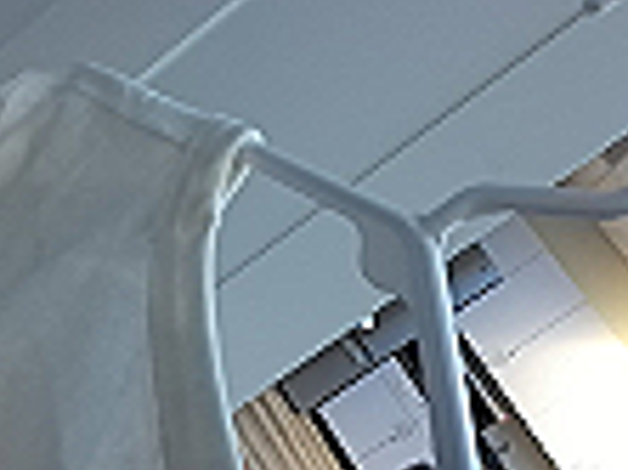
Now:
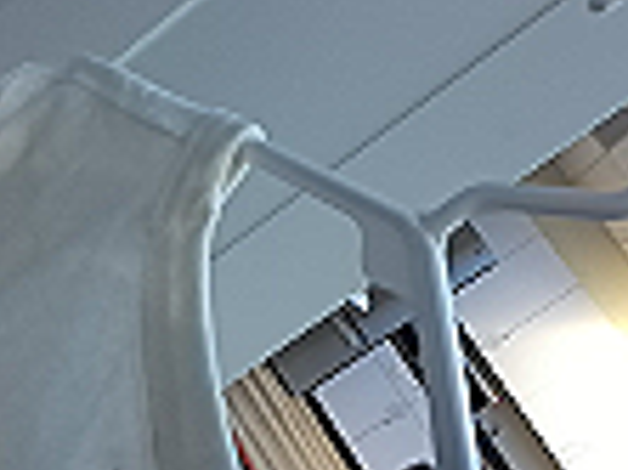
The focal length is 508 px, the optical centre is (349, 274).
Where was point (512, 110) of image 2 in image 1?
[502, 148]
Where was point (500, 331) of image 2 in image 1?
[506, 348]
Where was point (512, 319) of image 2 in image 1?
[517, 336]
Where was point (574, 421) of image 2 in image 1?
[583, 439]
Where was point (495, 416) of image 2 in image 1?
[501, 432]
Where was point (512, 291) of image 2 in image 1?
[518, 307]
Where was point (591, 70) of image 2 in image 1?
[580, 109]
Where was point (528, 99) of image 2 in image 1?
[519, 137]
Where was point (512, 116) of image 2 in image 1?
[502, 154]
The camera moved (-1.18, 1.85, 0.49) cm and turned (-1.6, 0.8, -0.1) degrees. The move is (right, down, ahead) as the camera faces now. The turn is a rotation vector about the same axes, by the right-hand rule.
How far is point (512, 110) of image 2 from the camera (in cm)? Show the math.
In image 1: (502, 148)
Lens distortion: small
Corrected for the turn = (502, 148) rotated by (1.6, -0.8, 0.1) degrees = (496, 134)
Shift in y = 134 - 110 = 24 px
Pixels from centre = 134 - 274 = -140 px
Depth = (focal length * move down - pixels from centre * move ahead) / shift = (508 * 1.85 - (-140) * 0.49) / 24 = (939.8 - (-68.6)) / 24 = 1008.4 / 24 = 42.0 cm
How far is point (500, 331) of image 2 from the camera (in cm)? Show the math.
In image 1: (506, 348)
Lens distortion: small
Corrected for the turn = (506, 348) rotated by (1.6, -0.8, 0.1) degrees = (498, 334)
Shift in y = 334 - 331 = 3 px, too small to triangulate
Depth by eye ≈ 372.0 cm
